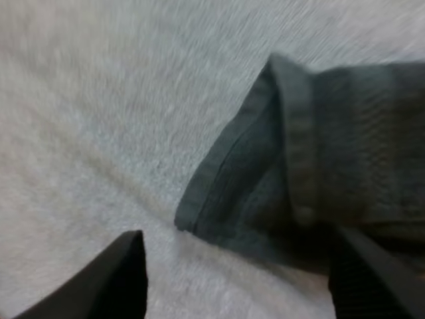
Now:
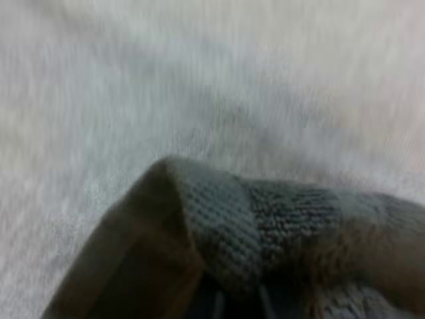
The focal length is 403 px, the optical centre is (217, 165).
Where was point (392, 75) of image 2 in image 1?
out of view
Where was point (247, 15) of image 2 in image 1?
out of view
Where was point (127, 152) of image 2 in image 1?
[238, 43]
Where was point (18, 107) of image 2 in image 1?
[160, 27]
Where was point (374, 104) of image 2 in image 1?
out of view
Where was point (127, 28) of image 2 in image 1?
out of view
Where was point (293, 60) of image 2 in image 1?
out of view
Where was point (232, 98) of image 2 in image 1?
out of view
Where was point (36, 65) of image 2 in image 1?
out of view
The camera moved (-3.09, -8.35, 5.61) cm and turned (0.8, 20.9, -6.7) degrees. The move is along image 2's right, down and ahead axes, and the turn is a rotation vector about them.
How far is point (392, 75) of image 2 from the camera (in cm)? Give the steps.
In image 1: out of view, so can't triangulate
Estimated depth ≈ 26.5 cm
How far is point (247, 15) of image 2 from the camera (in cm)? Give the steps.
In image 1: out of view, so can't triangulate
Estimated depth ≈ 25.9 cm
